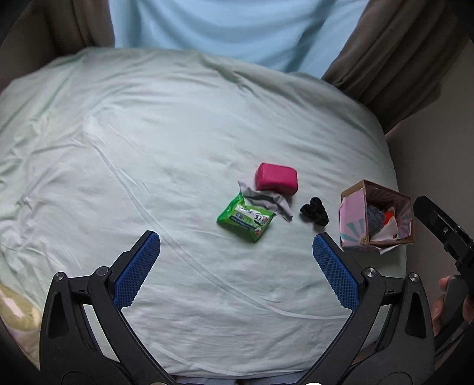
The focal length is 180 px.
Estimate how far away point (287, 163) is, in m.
0.454
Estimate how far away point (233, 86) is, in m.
0.518
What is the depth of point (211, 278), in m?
0.318
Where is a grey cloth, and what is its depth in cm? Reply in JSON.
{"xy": [267, 199], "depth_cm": 40.5}
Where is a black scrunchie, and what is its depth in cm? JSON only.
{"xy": [315, 211], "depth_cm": 40.1}
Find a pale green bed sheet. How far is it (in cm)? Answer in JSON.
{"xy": [148, 142], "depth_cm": 38.6}
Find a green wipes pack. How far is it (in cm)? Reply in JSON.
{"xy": [245, 218], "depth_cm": 34.7}
